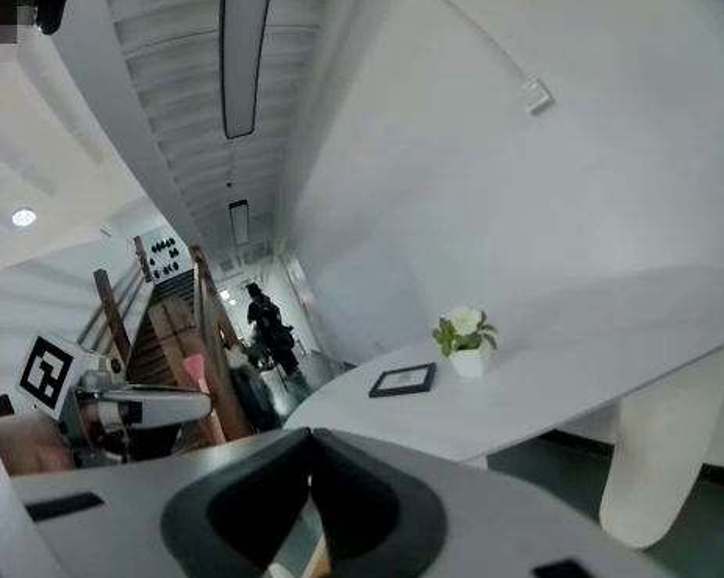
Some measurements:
A straight line from the surface at 435,300 to the surface at 313,278 would be 6 ft long.
The real-world distance between the surface at 254,350 and the surface at 452,336 is approximately 11 ft.
Looking at the surface at 313,278 and the surface at 341,174, the camera sits closer to the surface at 341,174.
From the lens, the surface at 435,300 is about 4 ft away.
In this photo, of the surface at 452,336 and the surface at 238,242, the one closer to the camera is the surface at 452,336.
Of the surface at 254,350 and the surface at 296,200, the shallower in depth is the surface at 296,200.
